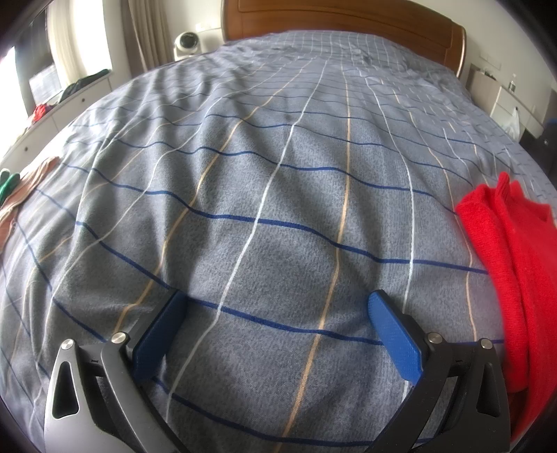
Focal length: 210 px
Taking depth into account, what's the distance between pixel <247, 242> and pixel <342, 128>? 14.2 centimeters
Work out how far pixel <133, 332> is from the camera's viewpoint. 6.1 centimeters
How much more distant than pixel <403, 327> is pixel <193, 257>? 3.8 centimeters
